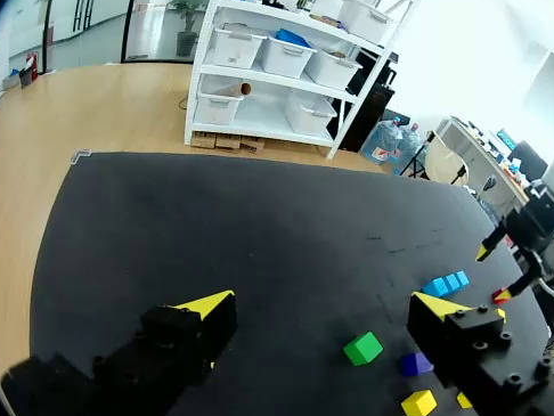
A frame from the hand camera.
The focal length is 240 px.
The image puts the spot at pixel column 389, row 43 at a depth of 46 in.
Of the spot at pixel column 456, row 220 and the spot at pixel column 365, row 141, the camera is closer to the spot at pixel column 456, row 220.
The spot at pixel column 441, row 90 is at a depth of 81 in.
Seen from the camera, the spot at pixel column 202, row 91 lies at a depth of 53 in.
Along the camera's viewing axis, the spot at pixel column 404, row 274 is 14 in out.
